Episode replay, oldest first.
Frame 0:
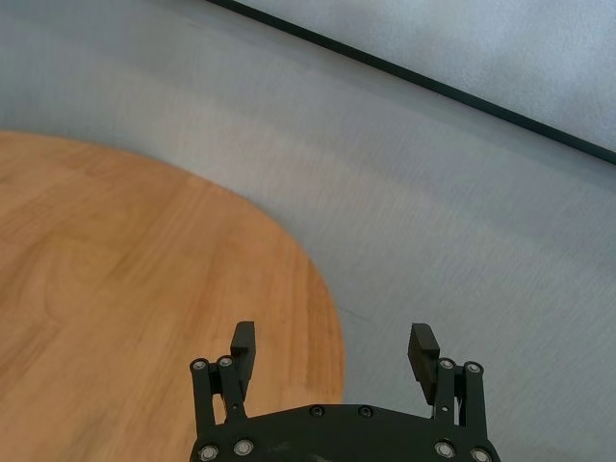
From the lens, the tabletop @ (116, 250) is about 38.4 cm away.
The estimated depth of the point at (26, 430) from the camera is 22.2 cm.
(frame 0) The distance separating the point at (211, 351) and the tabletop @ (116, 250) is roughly 15.6 cm.
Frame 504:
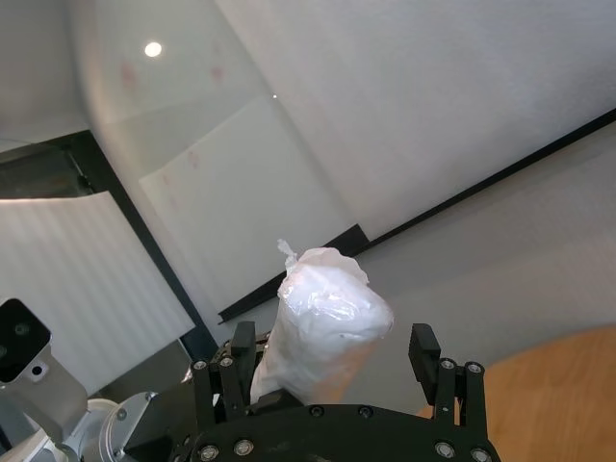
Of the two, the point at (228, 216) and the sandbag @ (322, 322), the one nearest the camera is the sandbag @ (322, 322).
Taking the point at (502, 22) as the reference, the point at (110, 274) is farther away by 152.5 cm.
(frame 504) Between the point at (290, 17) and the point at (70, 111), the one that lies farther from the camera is the point at (70, 111).
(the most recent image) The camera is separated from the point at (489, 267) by 60.2 cm.
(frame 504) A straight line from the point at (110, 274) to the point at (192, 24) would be 147.4 cm long.
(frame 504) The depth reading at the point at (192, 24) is 88.8 cm.
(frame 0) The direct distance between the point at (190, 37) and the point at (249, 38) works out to 8.8 cm.
